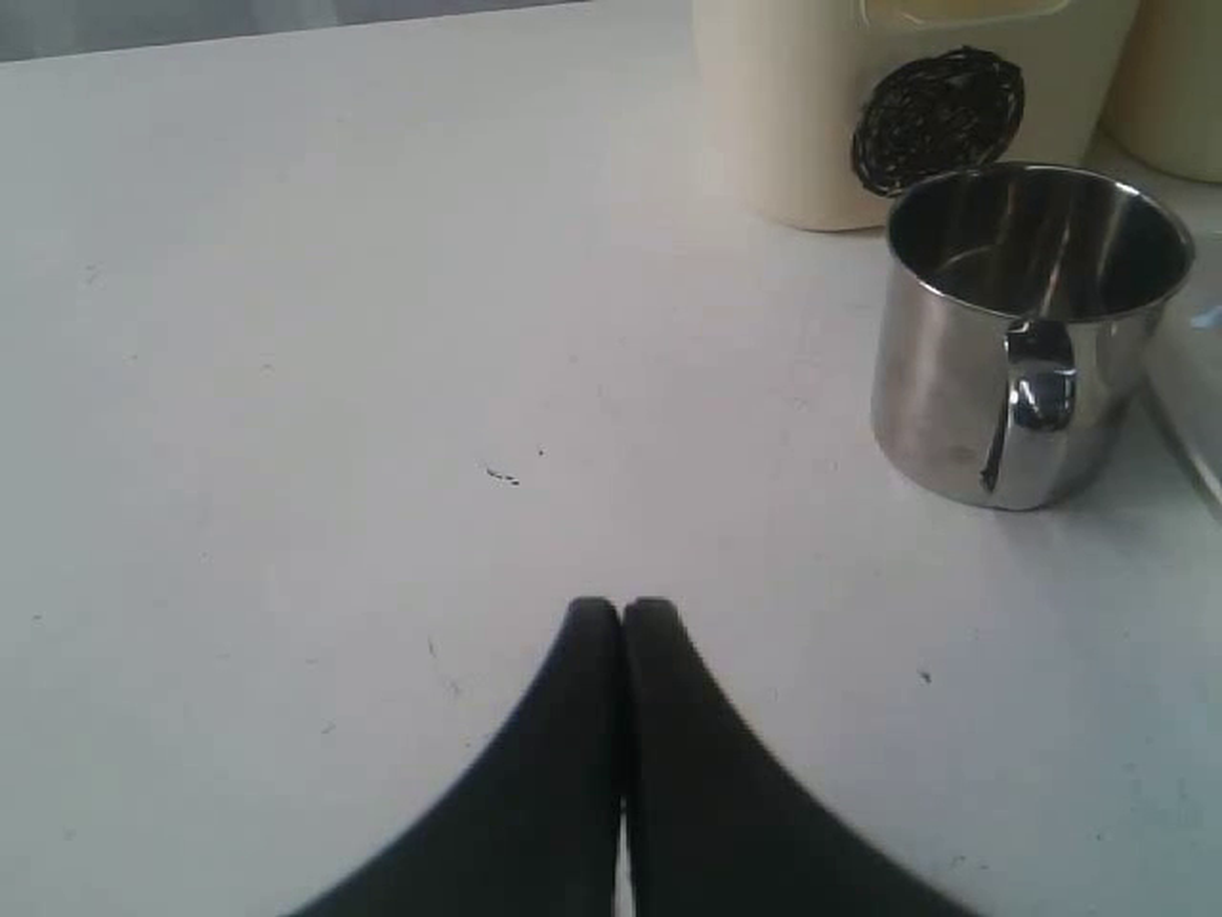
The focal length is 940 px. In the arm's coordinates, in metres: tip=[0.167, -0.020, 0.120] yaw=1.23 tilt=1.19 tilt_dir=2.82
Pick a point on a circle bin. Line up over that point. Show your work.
Circle bin: at (869, 106)
Spot straight below the gripper: below the picture
Offset right in the picture ≈ 0.099 m
Offset up in the picture ≈ 0.292 m
Picture right, in the arm's axes = (cos(yaw), sin(yaw)) = (cos(1.23), sin(1.23)) = (0.334, 0.942)
Picture up, in the arm's axes = (-sin(yaw), cos(yaw)) = (-0.942, 0.334)
Move = offset right × picture right + offset up × picture up = 0.099 × (0.334, 0.942) + 0.292 × (-0.942, 0.334) = (-0.242, 0.191) m
Target = tip + move = (0.167, -0.020) + (-0.242, 0.191) = (-0.075, 0.171) m
Distance to move = √((-0.242)² + 0.191²) = 0.308 m
Lined up already (within 0.02 m)? 0.308 ≥ 0.02, so no
